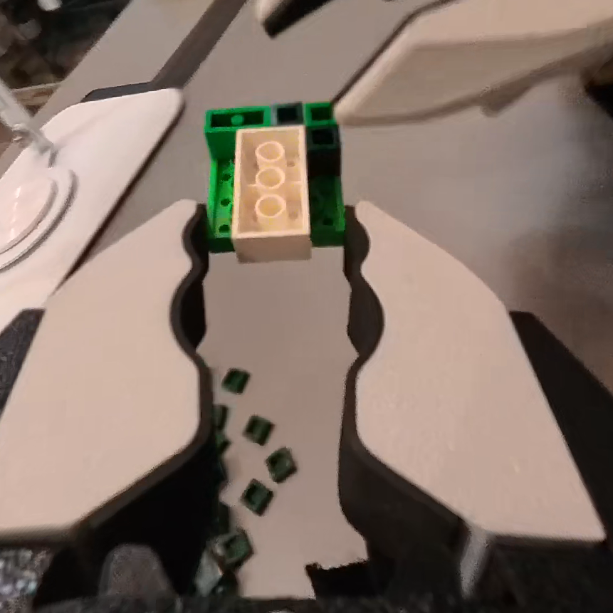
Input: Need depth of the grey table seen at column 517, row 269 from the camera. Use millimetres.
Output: 181 mm, roughly.
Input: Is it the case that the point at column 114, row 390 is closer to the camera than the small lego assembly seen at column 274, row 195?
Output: Yes.
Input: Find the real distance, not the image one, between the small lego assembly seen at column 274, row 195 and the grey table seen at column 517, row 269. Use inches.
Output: Best guess: 3.7 in.
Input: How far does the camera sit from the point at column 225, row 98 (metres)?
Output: Roughly 0.326 m.
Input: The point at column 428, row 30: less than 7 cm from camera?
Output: No.
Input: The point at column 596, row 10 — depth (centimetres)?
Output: The point at column 596, row 10 sits about 10.0 cm away.
